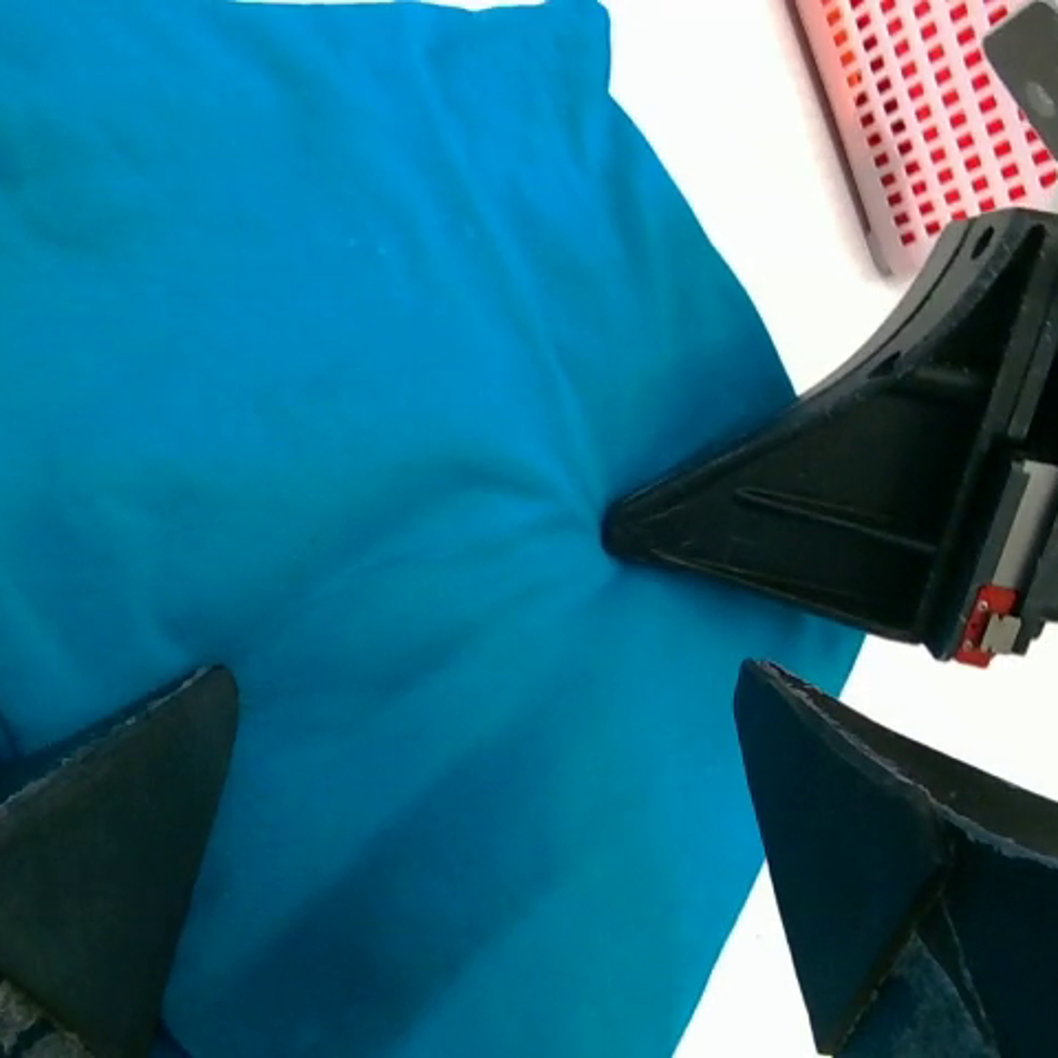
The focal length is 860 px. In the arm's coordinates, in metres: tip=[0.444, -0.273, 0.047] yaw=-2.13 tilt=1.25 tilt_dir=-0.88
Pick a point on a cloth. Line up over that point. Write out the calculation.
Cloth: pixel (298, 397)
Spot straight below the gripper: (376, 692)
Error right in the image ≈ -0.023 m
Error up in the image ≈ 0.055 m
Image right, in the arm's axes = (cos(yaw), sin(yaw)) = (cos(-2.13), sin(-2.13)) = (-0.531, -0.848)
Image up, in the arm's axes = (-sin(yaw), cos(yaw)) = (0.848, -0.531)
Move = error right × image right + error up × image up = -0.023 × (-0.531, -0.848) + 0.055 × (0.848, -0.531) = (0.059, -0.010) m
Target = tip + move = (0.444, -0.273) + (0.059, -0.010) = (0.503, -0.283) m
Length of the move = √(0.059² + (-0.010)²) = 0.060 m
Lined up before the move (within 0.02 m)? 0.060 ≥ 0.02, so no
